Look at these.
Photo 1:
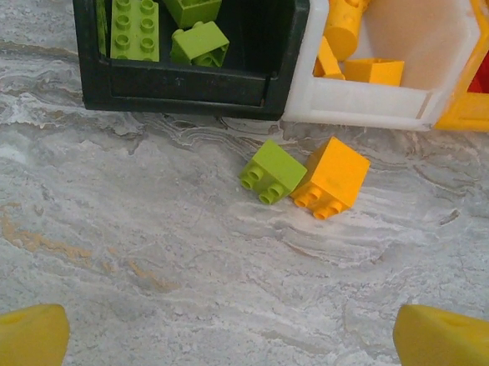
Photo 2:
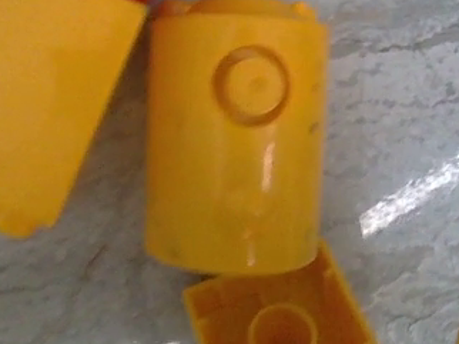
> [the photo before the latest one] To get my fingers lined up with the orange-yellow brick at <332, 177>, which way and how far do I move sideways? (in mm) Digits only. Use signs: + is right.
64
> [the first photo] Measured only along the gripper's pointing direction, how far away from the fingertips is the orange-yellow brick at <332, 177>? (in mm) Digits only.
123
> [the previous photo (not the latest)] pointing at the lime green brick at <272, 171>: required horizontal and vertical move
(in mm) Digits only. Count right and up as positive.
(25, 3)
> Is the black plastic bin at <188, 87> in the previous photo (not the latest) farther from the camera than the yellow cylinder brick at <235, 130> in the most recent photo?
Yes
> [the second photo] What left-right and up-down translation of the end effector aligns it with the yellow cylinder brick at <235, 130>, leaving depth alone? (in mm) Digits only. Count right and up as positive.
(3, 32)
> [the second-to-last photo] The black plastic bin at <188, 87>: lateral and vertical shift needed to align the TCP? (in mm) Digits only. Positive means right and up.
(-24, 49)
